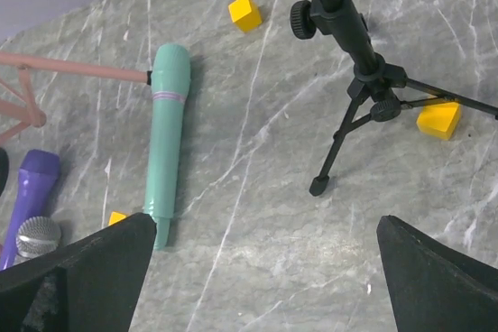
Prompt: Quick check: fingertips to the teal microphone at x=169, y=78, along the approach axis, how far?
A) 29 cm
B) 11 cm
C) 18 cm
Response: A)

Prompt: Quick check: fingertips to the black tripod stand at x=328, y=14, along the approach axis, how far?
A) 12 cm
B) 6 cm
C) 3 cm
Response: A)

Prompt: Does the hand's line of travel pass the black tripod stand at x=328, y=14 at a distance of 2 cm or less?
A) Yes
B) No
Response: B)

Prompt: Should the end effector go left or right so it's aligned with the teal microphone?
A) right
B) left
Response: B)

